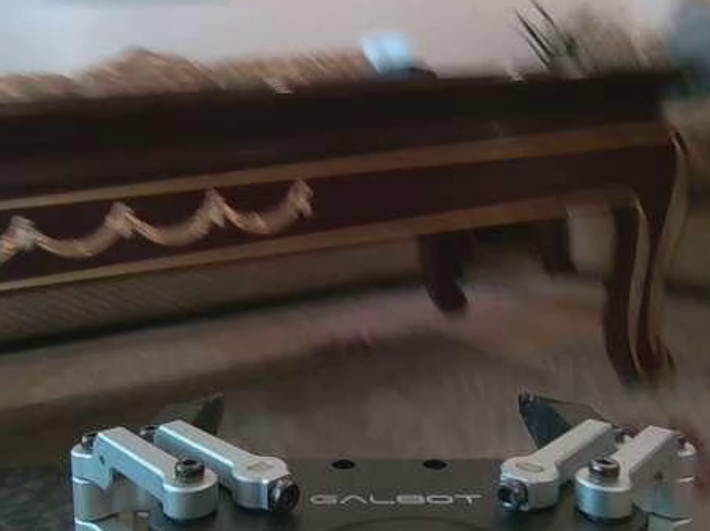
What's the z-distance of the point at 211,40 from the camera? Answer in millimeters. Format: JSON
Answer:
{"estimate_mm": 2610}
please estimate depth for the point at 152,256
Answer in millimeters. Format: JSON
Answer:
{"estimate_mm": 738}
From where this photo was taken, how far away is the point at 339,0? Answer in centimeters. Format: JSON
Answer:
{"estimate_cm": 276.0}
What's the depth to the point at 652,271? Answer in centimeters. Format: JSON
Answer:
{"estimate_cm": 97.5}
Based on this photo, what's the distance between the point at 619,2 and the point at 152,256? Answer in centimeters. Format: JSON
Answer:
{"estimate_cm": 328.9}
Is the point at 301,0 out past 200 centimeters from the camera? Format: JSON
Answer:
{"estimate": true}
